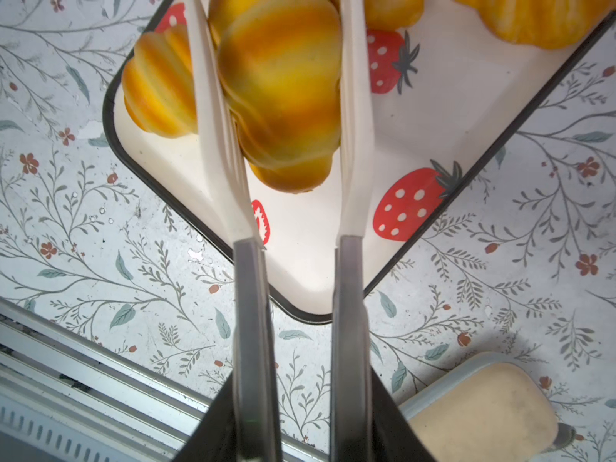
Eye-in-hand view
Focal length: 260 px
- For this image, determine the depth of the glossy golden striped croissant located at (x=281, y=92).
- ~9.3cm
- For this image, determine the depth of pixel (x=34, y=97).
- ~23.0cm
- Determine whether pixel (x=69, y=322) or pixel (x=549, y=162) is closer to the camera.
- pixel (x=549, y=162)
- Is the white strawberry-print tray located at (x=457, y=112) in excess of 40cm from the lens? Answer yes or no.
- no
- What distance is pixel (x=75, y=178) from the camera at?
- ~23.8cm
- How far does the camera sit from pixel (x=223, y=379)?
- ~25.7cm
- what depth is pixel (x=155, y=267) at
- ~24.6cm
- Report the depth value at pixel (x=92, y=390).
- ~26.9cm
